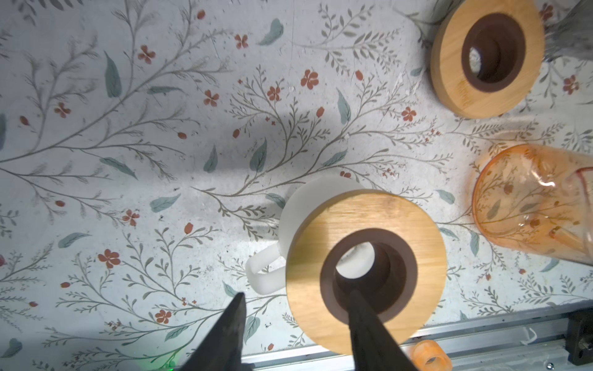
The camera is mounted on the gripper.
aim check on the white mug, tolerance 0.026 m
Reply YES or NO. NO
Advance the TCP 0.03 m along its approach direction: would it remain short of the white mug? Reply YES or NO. YES
